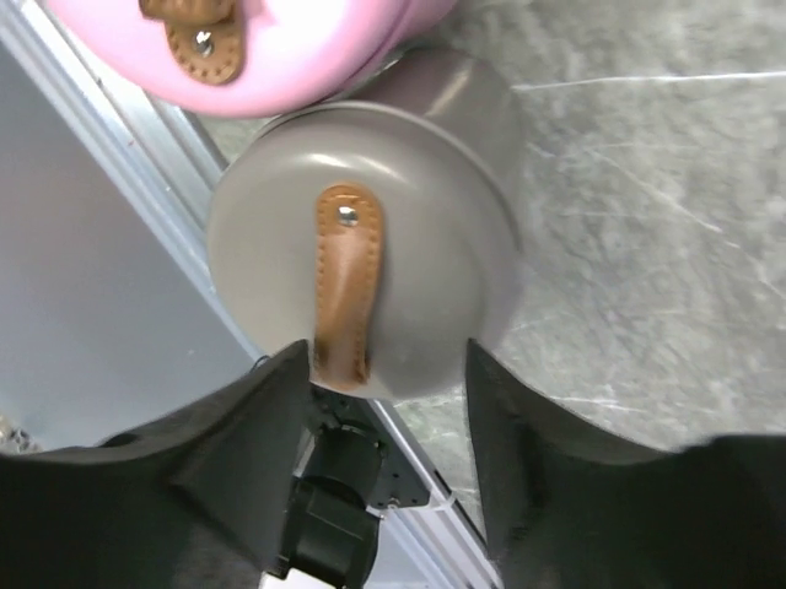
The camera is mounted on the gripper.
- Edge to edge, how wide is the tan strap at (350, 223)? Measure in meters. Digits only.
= 0.02
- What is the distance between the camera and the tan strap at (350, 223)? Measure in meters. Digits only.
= 0.14
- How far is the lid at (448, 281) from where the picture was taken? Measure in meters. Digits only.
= 0.14
